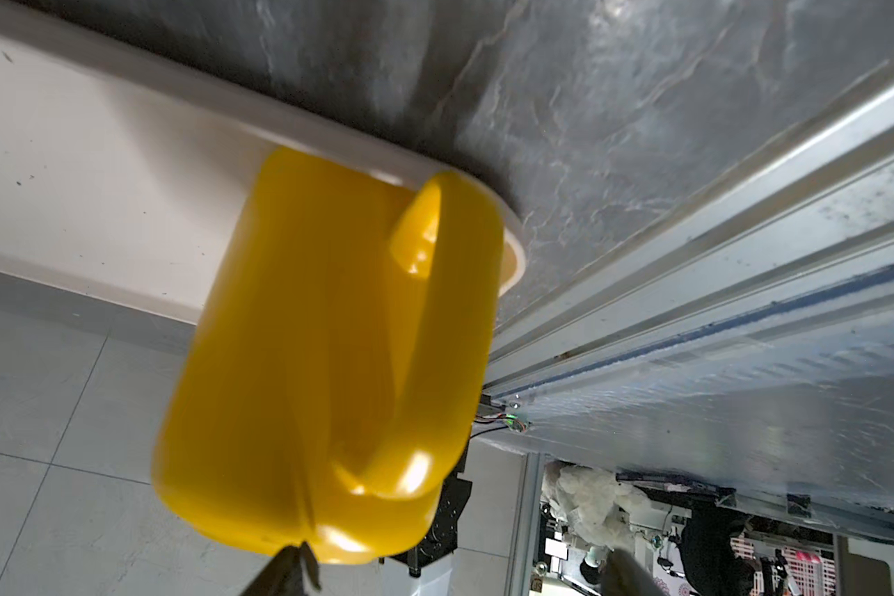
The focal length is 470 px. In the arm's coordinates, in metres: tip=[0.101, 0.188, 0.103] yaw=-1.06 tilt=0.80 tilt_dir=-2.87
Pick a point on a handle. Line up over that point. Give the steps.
Handle: pixel (444, 241)
Where the gripper would land: (532, 158)
Error right in the image: about -0.015 m
Error up in the image: about 0.023 m (as if seen from straight overhead; perspective puts the point's pixel below the landing spot)
Image right, in the arm's axes = (cos(yaw), sin(yaw)) = (cos(-1.06), sin(-1.06)) = (0.489, -0.872)
Image up, in the arm's axes = (-sin(yaw), cos(yaw)) = (0.872, 0.489)
Move = error right * image right + error up * image up = -0.015 * (0.489, -0.872) + 0.023 * (0.872, 0.489) = (0.013, 0.024) m
Goal = tip + move = (0.101, 0.188) + (0.013, 0.024) = (0.114, 0.212) m
Length of the move = sqrt(0.013^2 + 0.024^2) = 0.027 m
Already lined up (within 0.02 m)? 0.027 >= 0.02, so no
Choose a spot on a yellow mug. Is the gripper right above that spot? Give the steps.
Yellow mug: pixel (314, 435)
Where the gripper would land: (532, 158)
Error right in the image: about -0.035 m
Error up in the image: about -0.002 m
Image right, in the arm's axes = (cos(yaw), sin(yaw)) = (cos(-1.06), sin(-1.06)) = (0.489, -0.872)
Image up, in the arm's axes = (-sin(yaw), cos(yaw)) = (0.872, 0.489)
Move = error right * image right + error up * image up = -0.035 * (0.489, -0.872) + (-0.002) * (0.872, 0.489) = (-0.019, 0.030) m
Goal = tip + move = (0.101, 0.188) + (-0.019, 0.030) = (0.082, 0.218) m
Length of the move = sqrt((-0.019)^2 + 0.030^2) = 0.036 m
Lined up (within 0.02 m)? 0.036 >= 0.02, so no
